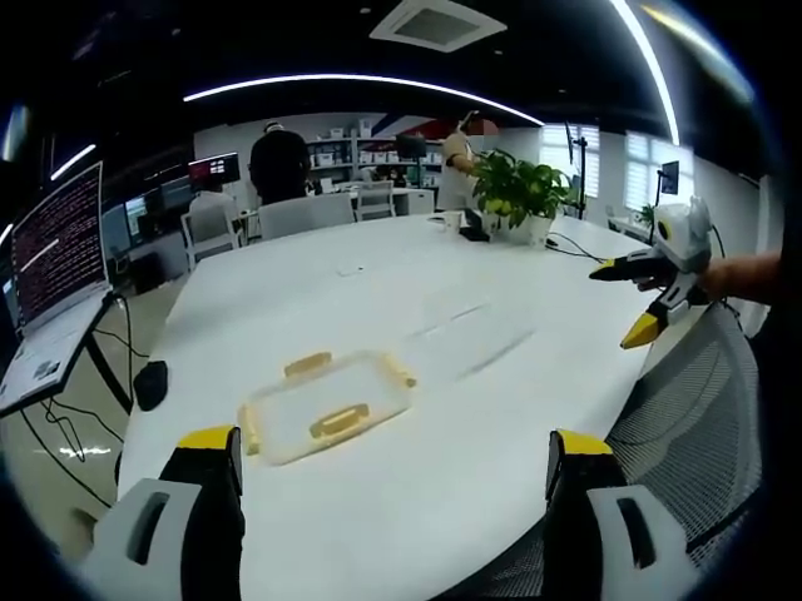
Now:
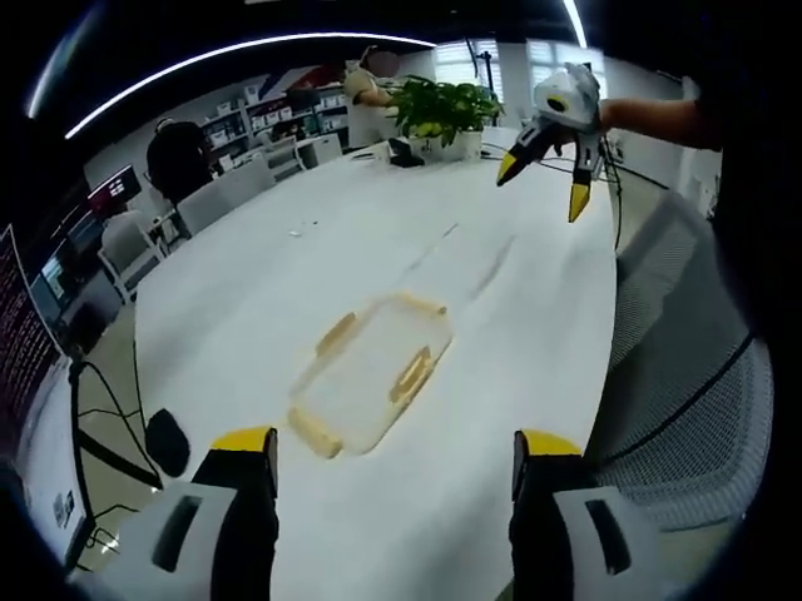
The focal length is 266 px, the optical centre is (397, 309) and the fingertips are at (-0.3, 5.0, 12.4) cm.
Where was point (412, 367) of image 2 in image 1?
[341, 415]
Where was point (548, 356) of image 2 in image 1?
[492, 457]
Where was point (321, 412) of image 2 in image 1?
[261, 419]
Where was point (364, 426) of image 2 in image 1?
[285, 445]
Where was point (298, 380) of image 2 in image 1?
[263, 388]
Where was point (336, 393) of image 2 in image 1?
[282, 411]
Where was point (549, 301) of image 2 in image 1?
[531, 407]
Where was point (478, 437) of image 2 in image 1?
[377, 499]
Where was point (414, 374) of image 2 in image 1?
[341, 422]
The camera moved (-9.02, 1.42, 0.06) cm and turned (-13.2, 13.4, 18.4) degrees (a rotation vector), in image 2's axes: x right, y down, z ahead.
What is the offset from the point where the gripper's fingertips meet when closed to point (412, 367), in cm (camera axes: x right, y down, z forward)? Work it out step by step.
Same point in image 1: (341, 415)
Lens distortion: small
With the camera's turn undone = (341, 415) rotated by (13.2, -13.4, -18.4) degrees = (307, 376)
Shift in x = 307 - 412 = -105 px
Pixels from centre = 307 - 397 = -90 px
Depth = (focal length * move right - pixels from centre * move ahead) / shift = (266 * (-9.02) - (-90) * 0.06) / (-105) = (-2399.32 - (-5.4)) / (-105) = -2393.92 / (-105) = 22.8 cm
Right of the camera: about 1.4 cm
Down from the camera: about 5.1 cm
Offset = (right, down, depth) - fingertips = (1.4, 5.1, 22.8) - (-0.3, 5.0, 12.4) = (1.7, 0.1, 10.4) cm
Between the fingers? no
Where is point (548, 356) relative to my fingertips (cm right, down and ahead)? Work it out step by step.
Same point in image 1: (492, 457)
Lens distortion: significant, but it mostly cancels in the depth
With the camera's turn undone = (492, 457) rotated by (13.2, -13.4, -18.4) degrees = (449, 357)
Shift in x = 449 - 548 = -99 px
Pixels from centre = 449 - 397 = 52 px
Depth = (focal length * move right - pixels from centre * move ahead) / shift = (266 * (-9.02) - 52 * 0.06) / (-99) = (-2399.32 - 3.12) / (-99) = -2402.44 / (-99) = 24.3 cm
Right of the camera: about 15.8 cm
Down from the camera: about 4.9 cm
Offset = (right, down, depth) - fingertips = (15.8, 4.9, 24.3) - (-0.3, 5.0, 12.4) = (16.1, -0.1, 11.9) cm
Between the fingers? no
